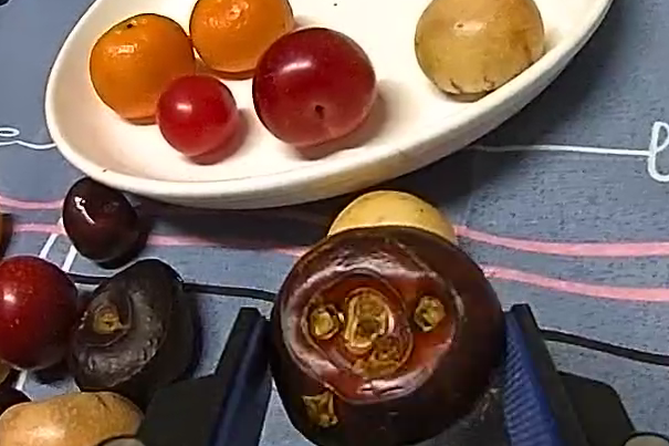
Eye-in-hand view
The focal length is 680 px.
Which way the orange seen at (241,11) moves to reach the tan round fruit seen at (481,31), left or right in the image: right.
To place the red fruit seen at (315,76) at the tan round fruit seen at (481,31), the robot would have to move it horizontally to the right in the image.
